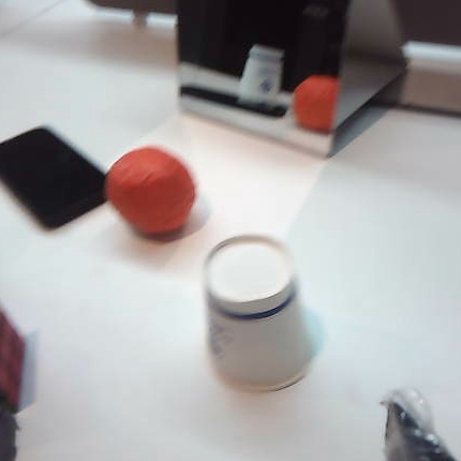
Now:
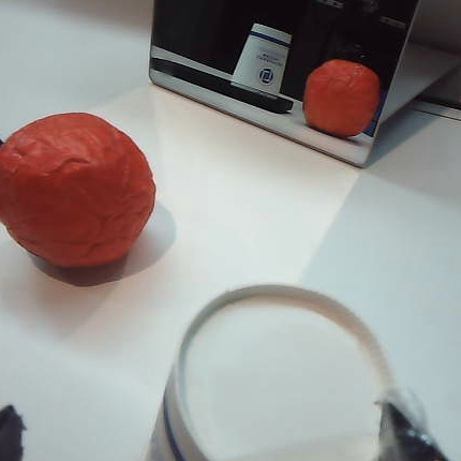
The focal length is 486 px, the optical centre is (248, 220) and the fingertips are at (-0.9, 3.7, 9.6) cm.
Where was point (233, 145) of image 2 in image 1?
[243, 148]
